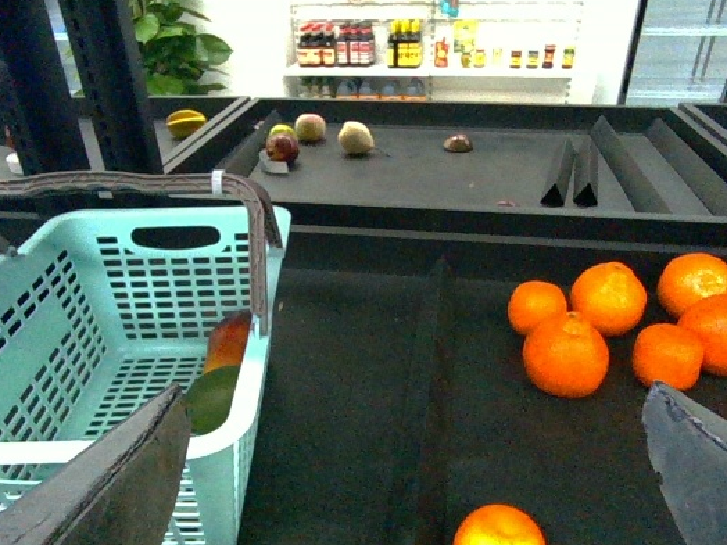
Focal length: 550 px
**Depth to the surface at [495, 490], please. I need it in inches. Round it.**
~21 in

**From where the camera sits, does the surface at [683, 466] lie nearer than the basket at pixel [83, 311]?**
yes

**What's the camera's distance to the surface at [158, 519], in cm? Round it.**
~9 cm

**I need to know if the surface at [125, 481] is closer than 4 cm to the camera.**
no

